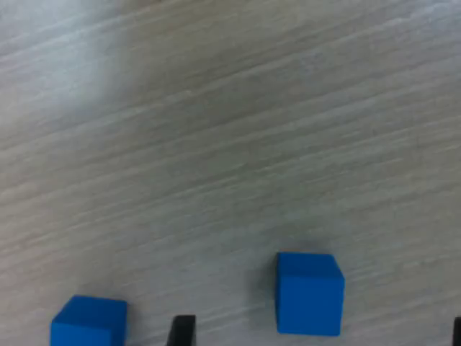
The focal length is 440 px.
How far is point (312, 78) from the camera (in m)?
0.185
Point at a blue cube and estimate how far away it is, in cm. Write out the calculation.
Location: (310, 298)
Opposite edges: (275, 292), (342, 296)
Span in the image = √((342 - 275)² + (296 - 292)²) = 67 px
Physical span ≈ 2.7 cm
Depth = focal length · physical span / span in the image = 440 · 2.7 / 67 = 17.7 cm
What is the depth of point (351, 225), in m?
0.197
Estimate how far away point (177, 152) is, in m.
0.193
